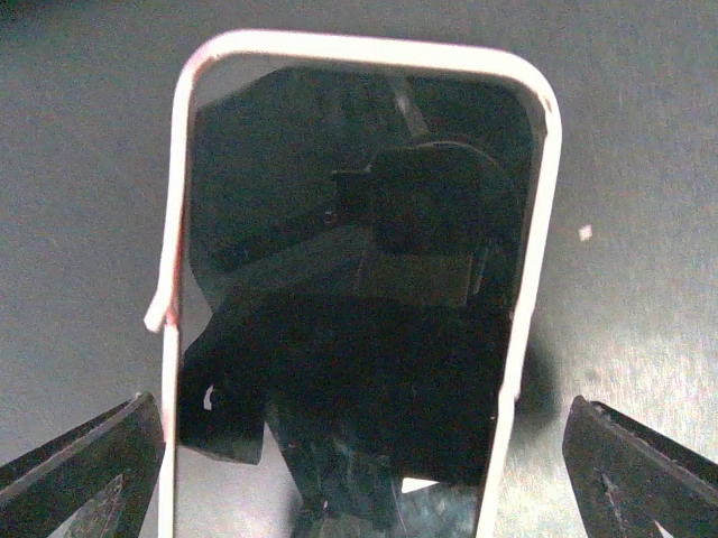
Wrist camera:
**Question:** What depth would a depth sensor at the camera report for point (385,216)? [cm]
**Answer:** 9.8 centimetres.

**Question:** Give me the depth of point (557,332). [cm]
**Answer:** 10.0 centimetres.

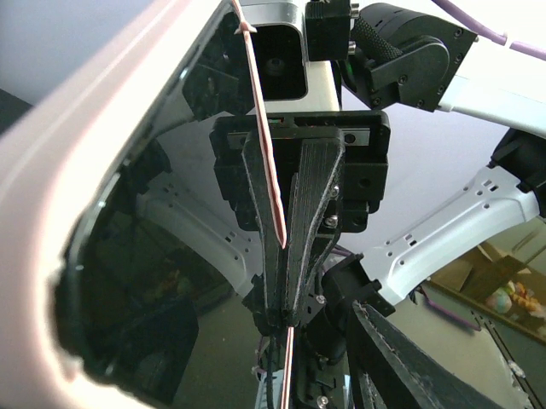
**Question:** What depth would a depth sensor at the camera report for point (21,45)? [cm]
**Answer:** 63.6 centimetres.

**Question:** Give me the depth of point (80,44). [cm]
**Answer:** 62.5 centimetres.

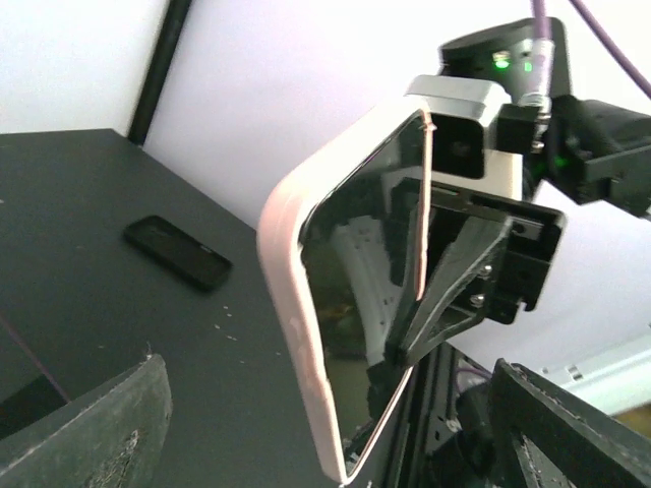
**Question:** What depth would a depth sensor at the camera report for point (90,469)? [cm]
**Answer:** 6.7 centimetres.

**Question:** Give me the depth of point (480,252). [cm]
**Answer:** 18.8 centimetres.

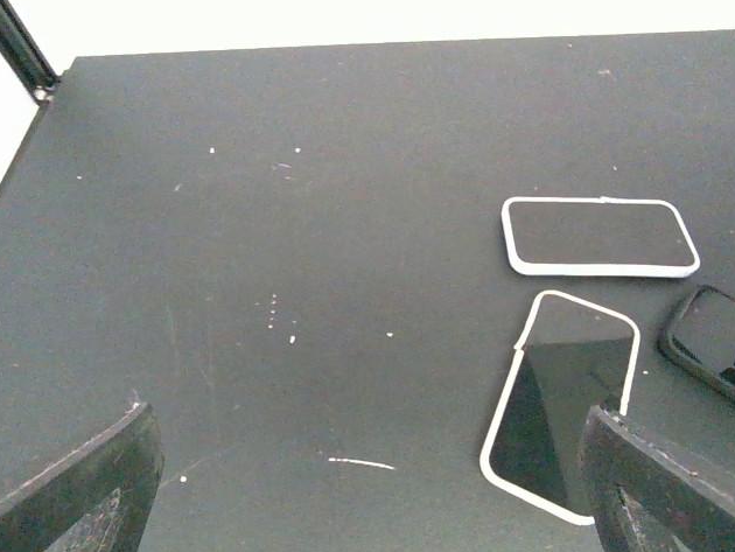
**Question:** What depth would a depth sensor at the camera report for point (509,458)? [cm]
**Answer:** 28.7 centimetres.

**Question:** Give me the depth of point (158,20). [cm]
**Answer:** 52.5 centimetres.

